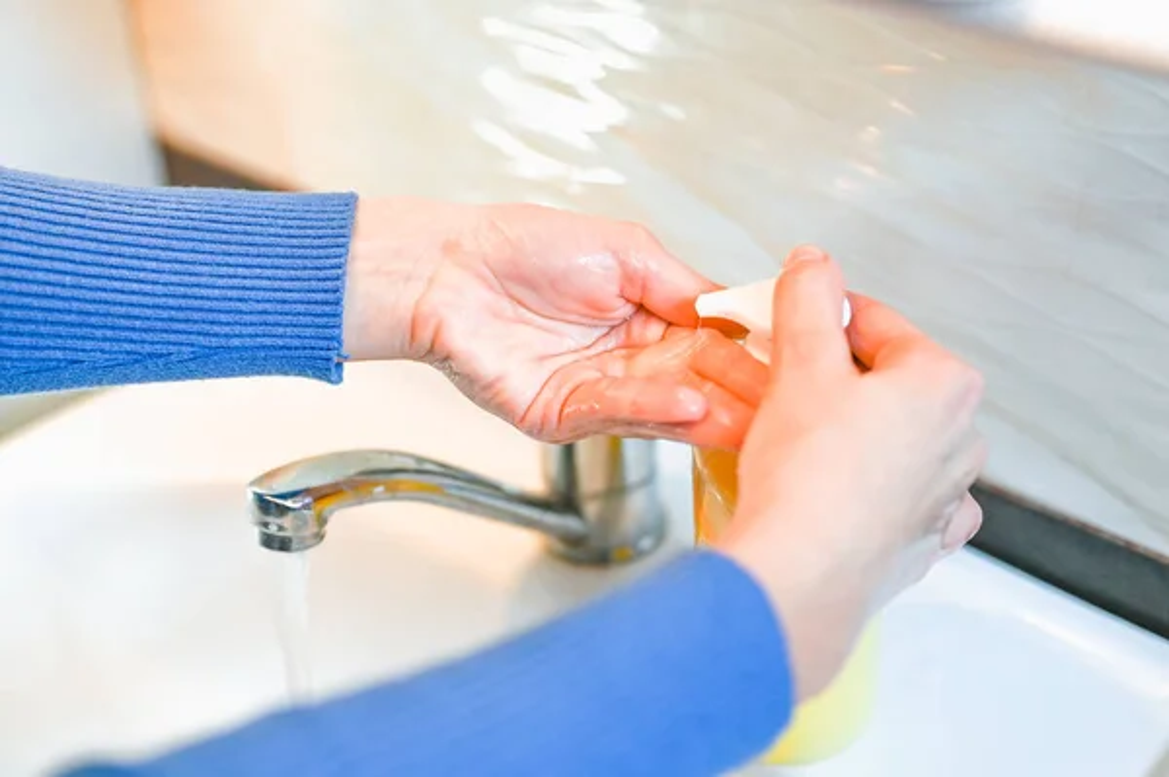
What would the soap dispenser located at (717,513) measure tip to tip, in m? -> About 0.180 m.
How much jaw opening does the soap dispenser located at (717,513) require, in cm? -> Roughly 7.3 cm.
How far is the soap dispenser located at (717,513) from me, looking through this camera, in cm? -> Estimated at 70.7 cm.
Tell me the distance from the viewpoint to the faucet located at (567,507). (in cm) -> I'd estimate 84.9 cm.
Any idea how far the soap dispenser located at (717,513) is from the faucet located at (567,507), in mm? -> roughly 153 mm
